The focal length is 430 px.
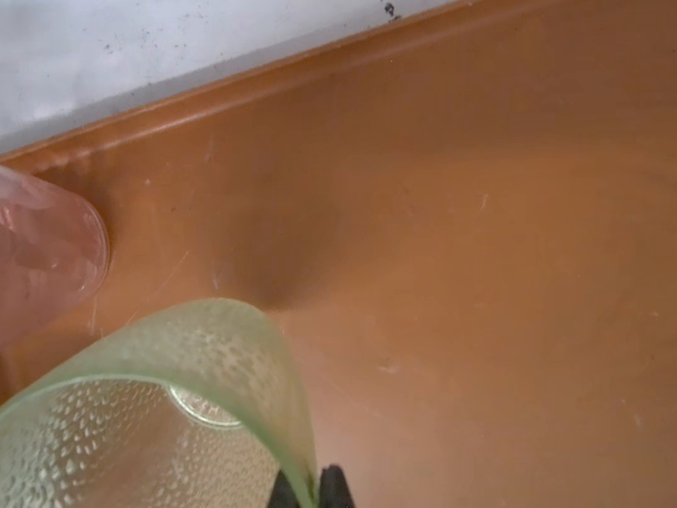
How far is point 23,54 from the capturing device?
0.194m

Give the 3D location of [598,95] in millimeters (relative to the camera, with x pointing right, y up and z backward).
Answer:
(112, 65, -192)

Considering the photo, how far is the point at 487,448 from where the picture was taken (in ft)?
0.674

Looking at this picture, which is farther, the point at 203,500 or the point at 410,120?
the point at 410,120

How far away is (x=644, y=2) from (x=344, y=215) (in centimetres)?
15.3

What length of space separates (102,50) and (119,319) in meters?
0.121

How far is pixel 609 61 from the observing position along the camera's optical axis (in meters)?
0.191

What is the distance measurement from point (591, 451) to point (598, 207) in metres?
0.104

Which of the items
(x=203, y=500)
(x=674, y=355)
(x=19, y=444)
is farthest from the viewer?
(x=674, y=355)

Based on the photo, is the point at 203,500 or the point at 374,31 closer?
the point at 203,500

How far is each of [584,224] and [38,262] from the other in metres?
0.221

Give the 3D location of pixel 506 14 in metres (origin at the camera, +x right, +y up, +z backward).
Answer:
(0.072, 0.098, -0.189)

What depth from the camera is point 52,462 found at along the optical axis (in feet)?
0.329

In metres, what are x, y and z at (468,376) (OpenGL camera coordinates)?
(0.059, -0.052, -0.203)

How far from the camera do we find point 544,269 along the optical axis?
198 mm

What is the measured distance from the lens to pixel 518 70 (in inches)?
7.53

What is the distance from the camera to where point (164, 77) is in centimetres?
19.6

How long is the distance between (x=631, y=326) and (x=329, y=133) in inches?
6.21

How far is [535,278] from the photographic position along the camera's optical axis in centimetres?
19.9

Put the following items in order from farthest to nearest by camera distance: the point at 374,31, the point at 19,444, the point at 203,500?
1. the point at 374,31
2. the point at 203,500
3. the point at 19,444

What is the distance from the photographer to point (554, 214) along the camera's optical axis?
19.6cm

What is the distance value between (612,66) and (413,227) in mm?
106

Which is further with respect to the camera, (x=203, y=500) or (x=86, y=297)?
(x=86, y=297)
